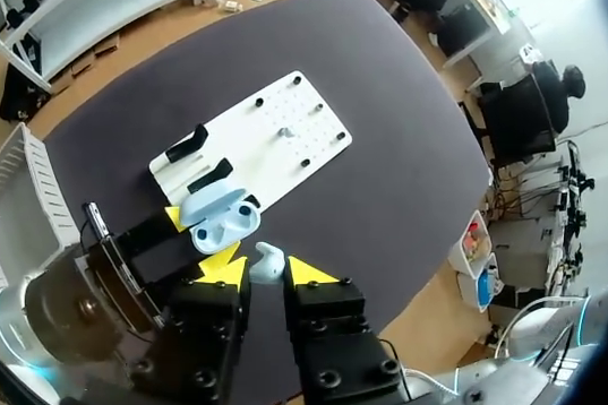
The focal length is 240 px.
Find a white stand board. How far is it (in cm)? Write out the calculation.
Position in the image: (249, 136)
Endpoints: (223, 113), (280, 198)
Apparent size = √((280 − 223)² + (198 − 113)²) = 102 px
Real size ≈ 15.8 cm
Distance = focal length × real size / apparent size = 240 × 15.8 / 102 = 37.2 cm
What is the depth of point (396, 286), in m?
0.375
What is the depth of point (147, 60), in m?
0.361
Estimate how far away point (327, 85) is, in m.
0.410
